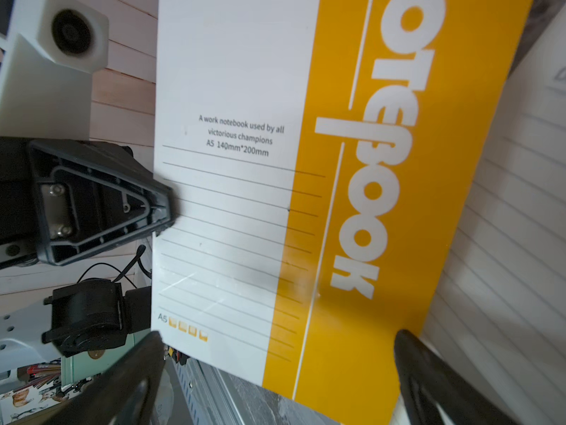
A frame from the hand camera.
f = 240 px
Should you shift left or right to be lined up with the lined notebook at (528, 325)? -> From what I can see, right.
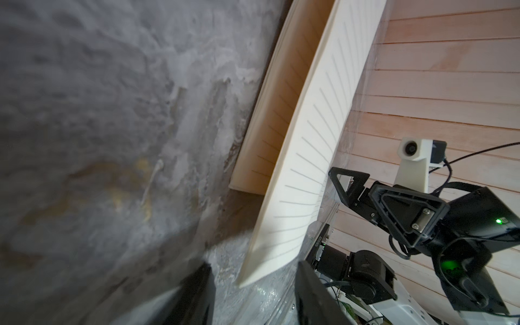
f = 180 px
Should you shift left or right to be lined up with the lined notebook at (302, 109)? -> From what I can see, right.
